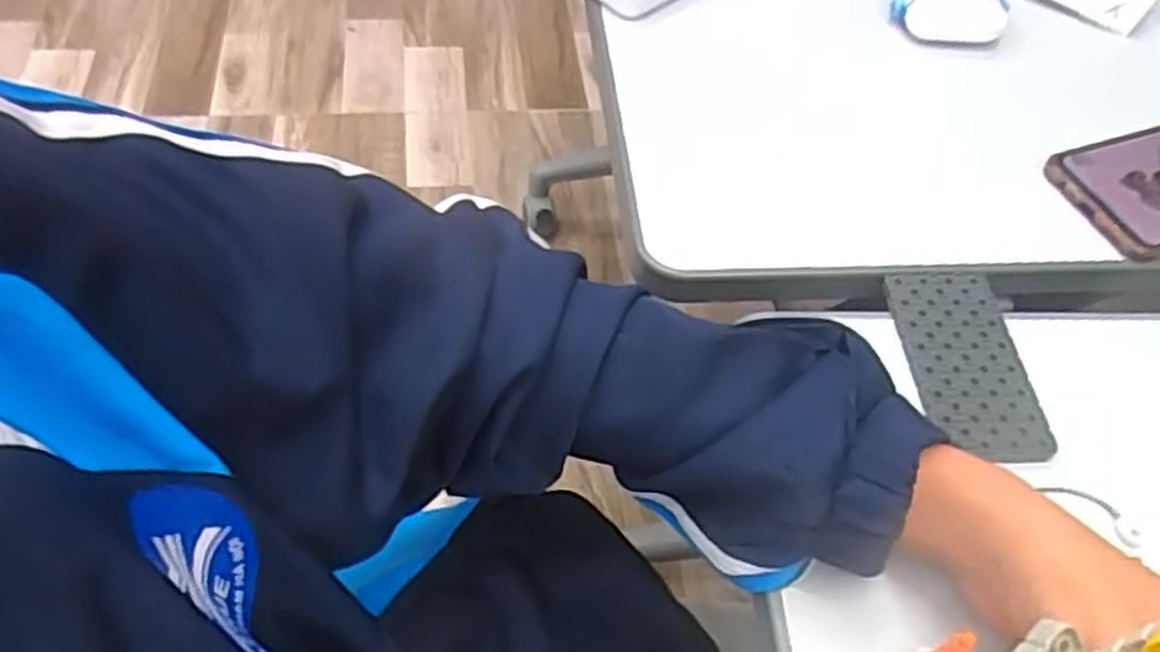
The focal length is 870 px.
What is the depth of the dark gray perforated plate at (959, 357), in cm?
39.9
